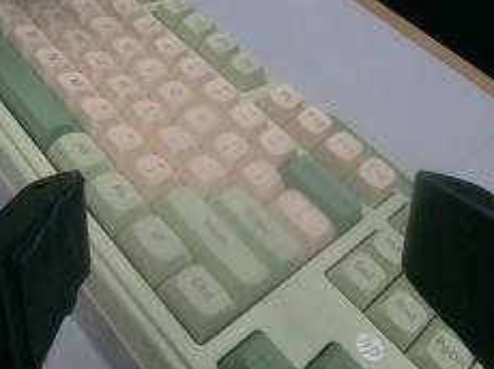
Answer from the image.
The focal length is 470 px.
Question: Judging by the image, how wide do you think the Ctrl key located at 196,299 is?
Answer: Just about 22mm.

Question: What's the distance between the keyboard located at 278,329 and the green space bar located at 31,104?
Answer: Close to 127mm.

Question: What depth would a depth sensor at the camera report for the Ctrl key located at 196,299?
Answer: Roughly 148mm.

